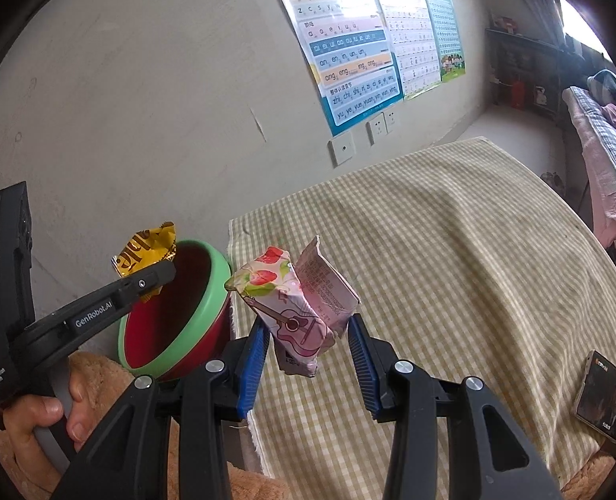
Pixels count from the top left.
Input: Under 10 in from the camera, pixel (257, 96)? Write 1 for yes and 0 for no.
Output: 0
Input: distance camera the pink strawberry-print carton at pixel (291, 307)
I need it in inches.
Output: 4.2
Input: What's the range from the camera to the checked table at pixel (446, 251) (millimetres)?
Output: 253
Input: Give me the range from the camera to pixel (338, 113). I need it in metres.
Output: 0.626
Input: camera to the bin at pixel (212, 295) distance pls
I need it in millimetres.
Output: 276
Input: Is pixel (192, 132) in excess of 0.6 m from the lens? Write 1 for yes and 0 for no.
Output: 0
